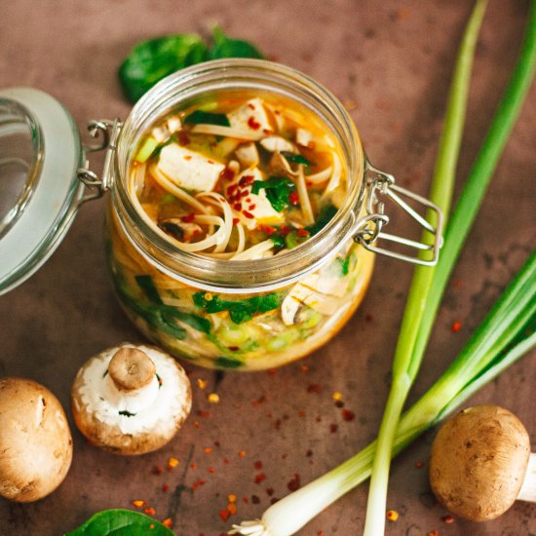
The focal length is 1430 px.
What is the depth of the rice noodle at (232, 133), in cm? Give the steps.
Endpoints: (192, 127), (263, 137)
True size: about 3.0 cm
Size in pixels = sqrt((263 - 192)^2 + (137 - 127)^2) = 72 px
Depth = focal length * true size / size in pixels = 1430 * 3.0 / 72 = 59.6 cm
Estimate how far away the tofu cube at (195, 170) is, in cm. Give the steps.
Endpoints: (158, 155), (217, 182)
True size: about 2.6 cm
Size in pixels = sqrt((217 - 158)^2 + (182 - 155)^2) = 65 px
Depth = focal length * true size / size in pixels = 1430 * 2.6 / 65 = 57.2 cm
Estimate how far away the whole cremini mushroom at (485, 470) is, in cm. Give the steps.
Endpoints: (480, 405), (480, 521)
True size: about 4.7 cm
Size in pixels = 521 - 405 = 116 px
Depth = focal length * true size / size in pixels = 1430 * 4.7 / 116 = 57.9 cm
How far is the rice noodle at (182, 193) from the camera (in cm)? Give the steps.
Endpoints: (150, 168), (206, 213)
True size: about 2.9 cm
Size in pixels = sqrt((206 - 150)^2 + (213 - 168)^2) = 72 px
Depth = focal length * true size / size in pixels = 1430 * 2.9 / 72 = 57.6 cm
